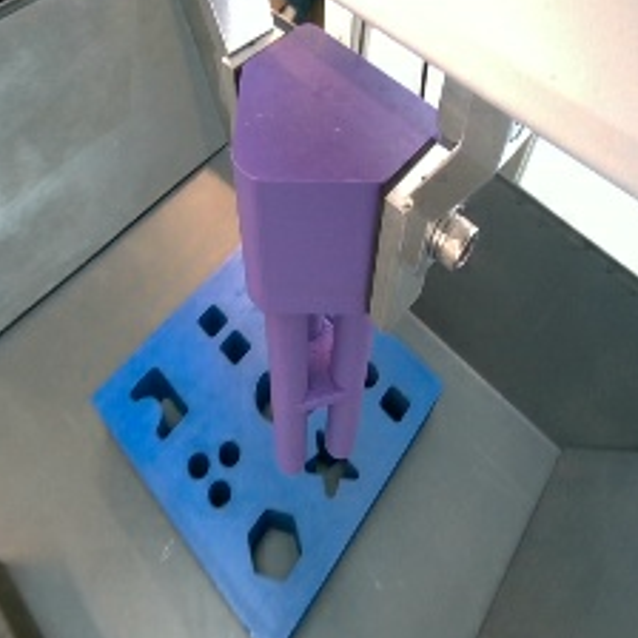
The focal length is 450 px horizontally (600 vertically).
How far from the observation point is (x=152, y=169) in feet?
1.795

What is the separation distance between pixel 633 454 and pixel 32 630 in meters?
0.517

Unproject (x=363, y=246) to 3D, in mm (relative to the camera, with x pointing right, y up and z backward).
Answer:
(12, 15, -119)

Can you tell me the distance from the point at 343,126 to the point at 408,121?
0.018 meters

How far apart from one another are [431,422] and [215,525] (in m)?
0.227

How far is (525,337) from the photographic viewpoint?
0.432m

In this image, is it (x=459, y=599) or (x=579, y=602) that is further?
(x=459, y=599)

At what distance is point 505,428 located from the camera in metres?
0.457

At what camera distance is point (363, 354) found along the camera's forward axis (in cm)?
17.1

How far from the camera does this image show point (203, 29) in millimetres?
551

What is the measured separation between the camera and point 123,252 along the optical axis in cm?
52.0

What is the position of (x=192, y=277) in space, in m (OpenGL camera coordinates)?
(-0.147, 0.036, -0.512)

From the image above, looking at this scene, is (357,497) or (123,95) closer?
(357,497)

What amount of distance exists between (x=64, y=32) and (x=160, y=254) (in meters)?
0.216

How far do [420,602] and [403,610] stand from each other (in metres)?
0.016

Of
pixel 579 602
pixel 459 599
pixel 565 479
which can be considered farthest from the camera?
pixel 565 479

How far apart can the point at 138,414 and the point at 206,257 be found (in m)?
0.185

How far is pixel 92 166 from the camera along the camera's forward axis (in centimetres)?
50.9

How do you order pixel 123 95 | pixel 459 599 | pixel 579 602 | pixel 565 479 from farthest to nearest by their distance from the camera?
pixel 123 95 > pixel 565 479 > pixel 459 599 > pixel 579 602

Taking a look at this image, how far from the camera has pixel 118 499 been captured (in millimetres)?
402

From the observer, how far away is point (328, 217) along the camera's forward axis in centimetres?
11.4

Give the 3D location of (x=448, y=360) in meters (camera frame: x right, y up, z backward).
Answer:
(0.140, -0.033, -0.486)
